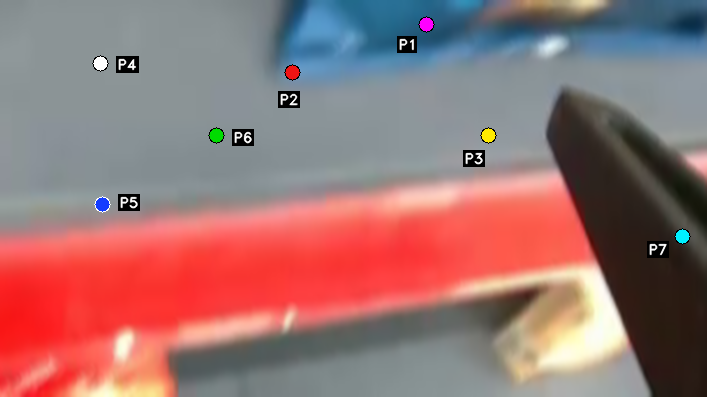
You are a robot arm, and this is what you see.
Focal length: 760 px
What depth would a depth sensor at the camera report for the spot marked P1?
around 0.266 m

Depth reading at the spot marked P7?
around 0.098 m

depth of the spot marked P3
around 0.277 m

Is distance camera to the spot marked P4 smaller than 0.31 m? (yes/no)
yes

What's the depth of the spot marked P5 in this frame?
around 0.214 m

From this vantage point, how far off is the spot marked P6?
around 0.241 m

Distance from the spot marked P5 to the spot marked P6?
around 0.045 m

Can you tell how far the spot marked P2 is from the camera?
around 0.264 m

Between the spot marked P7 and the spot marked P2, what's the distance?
around 0.183 m

